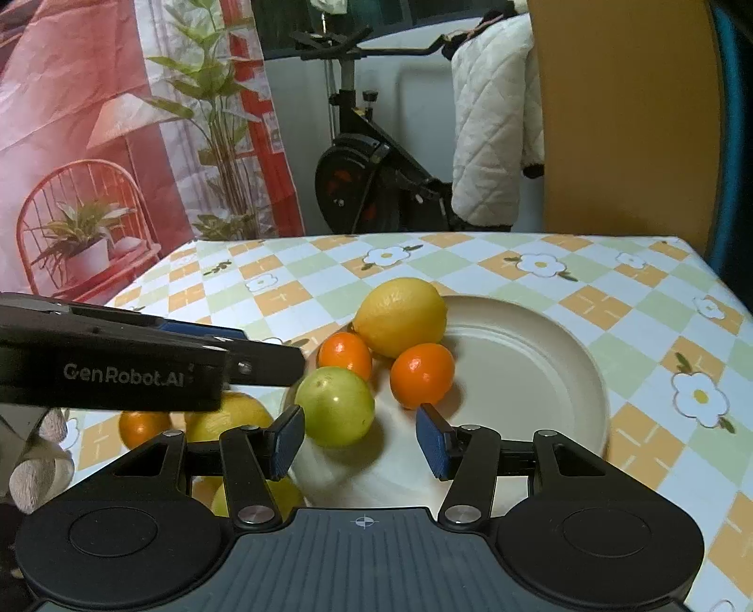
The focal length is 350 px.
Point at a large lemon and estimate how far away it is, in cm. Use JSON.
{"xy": [404, 313], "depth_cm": 22.3}
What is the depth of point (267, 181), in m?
1.053
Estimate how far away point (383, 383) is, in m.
0.239
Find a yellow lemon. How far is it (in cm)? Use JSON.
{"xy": [281, 489], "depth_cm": 14.2}
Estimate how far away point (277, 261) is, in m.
0.455
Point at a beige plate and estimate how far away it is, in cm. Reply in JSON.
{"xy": [524, 377], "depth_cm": 21.2}
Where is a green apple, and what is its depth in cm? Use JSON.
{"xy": [335, 400], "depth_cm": 17.3}
